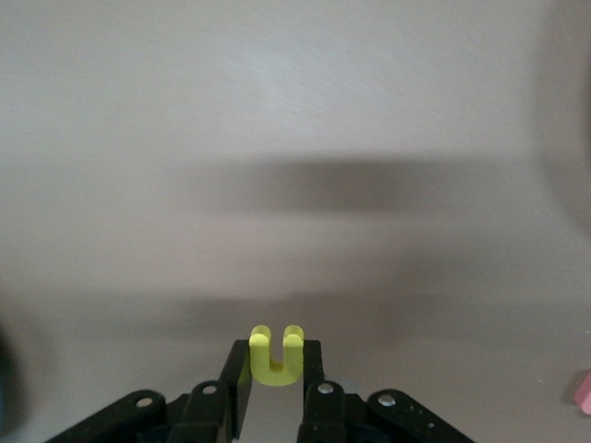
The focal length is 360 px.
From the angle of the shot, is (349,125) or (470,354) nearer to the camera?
(349,125)

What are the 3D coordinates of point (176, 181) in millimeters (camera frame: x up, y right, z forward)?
(25, -68, 201)

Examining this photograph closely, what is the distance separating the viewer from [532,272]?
196mm

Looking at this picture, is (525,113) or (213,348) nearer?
(525,113)

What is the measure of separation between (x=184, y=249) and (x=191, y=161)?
5.2 cm

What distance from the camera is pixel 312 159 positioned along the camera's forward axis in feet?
0.627

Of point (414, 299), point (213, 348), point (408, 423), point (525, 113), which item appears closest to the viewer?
point (408, 423)

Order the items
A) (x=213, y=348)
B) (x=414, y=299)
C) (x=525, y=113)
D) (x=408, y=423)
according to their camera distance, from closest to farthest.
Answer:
(x=408, y=423)
(x=525, y=113)
(x=414, y=299)
(x=213, y=348)

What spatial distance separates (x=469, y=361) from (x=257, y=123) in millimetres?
186

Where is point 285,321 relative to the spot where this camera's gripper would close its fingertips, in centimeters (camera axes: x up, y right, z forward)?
(0.4, 0.3, 5.3)

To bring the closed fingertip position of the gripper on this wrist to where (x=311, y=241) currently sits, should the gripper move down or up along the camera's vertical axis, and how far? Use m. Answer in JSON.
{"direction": "up", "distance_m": 0.053}

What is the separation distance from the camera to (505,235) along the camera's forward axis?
192 millimetres

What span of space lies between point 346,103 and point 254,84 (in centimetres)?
4.9

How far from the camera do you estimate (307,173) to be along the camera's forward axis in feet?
0.634

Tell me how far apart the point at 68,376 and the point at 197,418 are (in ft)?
0.659

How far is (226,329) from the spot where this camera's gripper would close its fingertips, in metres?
0.067

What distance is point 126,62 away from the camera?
0.187 metres

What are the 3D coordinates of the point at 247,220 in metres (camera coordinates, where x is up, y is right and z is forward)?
(0.003, -0.029, 0.203)

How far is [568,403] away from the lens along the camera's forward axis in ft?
0.704

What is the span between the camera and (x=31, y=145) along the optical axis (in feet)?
0.668

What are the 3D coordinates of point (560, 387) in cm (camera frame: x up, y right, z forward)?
(-9.7, 15.6, 21.2)

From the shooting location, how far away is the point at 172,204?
8.06 inches

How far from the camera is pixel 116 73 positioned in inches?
7.44

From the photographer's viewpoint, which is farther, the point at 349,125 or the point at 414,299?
the point at 414,299

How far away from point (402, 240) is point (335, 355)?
0.083m

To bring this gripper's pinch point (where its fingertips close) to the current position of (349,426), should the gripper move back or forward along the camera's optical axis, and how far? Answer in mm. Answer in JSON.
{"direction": "back", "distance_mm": 59}
